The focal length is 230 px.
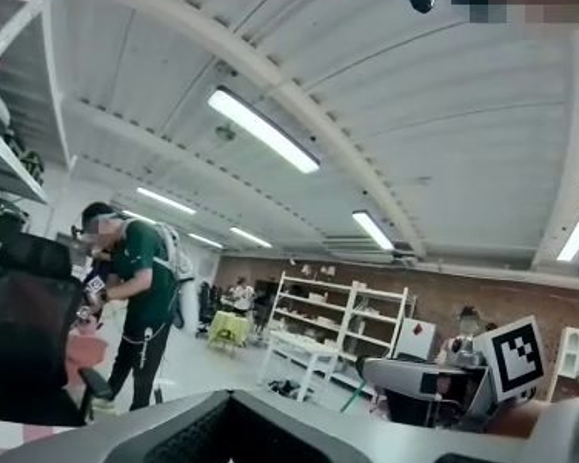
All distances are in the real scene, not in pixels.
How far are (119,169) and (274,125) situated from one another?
3968 mm

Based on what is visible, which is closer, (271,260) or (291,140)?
(291,140)

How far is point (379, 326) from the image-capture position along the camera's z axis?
4.144 meters

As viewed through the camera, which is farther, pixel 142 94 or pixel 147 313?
pixel 142 94

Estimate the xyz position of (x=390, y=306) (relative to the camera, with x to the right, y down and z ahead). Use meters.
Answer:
(1.946, 1.345, 4.257)

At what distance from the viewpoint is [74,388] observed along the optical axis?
848 millimetres

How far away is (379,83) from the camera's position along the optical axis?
67.75 inches

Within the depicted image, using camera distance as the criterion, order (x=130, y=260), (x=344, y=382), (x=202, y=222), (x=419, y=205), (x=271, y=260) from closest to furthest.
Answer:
(x=130, y=260)
(x=419, y=205)
(x=344, y=382)
(x=202, y=222)
(x=271, y=260)

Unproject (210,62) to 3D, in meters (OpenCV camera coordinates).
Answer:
(-0.583, -1.480, 1.756)

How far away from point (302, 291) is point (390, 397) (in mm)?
5116

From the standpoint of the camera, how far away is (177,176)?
12.765 feet

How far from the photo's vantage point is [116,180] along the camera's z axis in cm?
423.4

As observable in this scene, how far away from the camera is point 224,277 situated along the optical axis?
5511 millimetres

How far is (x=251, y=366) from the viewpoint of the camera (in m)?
3.433

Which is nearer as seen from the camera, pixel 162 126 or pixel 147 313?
pixel 147 313

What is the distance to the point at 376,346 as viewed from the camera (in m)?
4.047

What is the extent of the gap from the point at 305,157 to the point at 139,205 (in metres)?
4.265

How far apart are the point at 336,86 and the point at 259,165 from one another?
164.0 centimetres

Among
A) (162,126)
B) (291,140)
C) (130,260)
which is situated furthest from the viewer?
(162,126)

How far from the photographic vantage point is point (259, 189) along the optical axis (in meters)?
3.950

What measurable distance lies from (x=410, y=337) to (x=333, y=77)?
366.0 centimetres

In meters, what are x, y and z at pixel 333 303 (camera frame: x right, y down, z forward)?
(0.952, 1.474, 4.781)

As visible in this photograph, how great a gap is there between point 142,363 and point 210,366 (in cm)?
212.1
